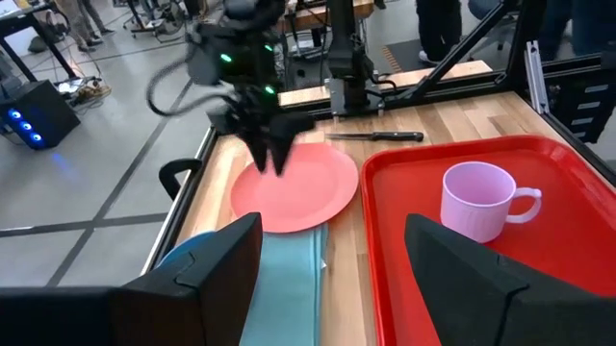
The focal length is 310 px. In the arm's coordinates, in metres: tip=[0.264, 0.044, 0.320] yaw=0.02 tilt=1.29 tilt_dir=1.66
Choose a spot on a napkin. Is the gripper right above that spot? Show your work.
Napkin: at (283, 321)
Spot straight below the gripper: below the picture
Error right in the picture: about -0.117 m
Error up in the picture: about 0.142 m
Picture right, in the arm's axes = (cos(yaw), sin(yaw)) = (cos(0.02), sin(0.02)) = (1.000, 0.020)
Picture up, in the arm's axes = (-sin(yaw), cos(yaw)) = (-0.020, 1.000)
Move = error right * picture right + error up * picture up = -0.117 * (1.000, 0.020) + 0.142 * (-0.020, 1.000) = (-0.120, 0.140) m
Target = tip + move = (0.264, 0.044) + (-0.120, 0.140) = (0.144, 0.184) m
Distance to move = sqrt((-0.120)^2 + 0.140^2) = 0.184 m
Lined up (within 0.02 m)? 0.184 >= 0.02, so no
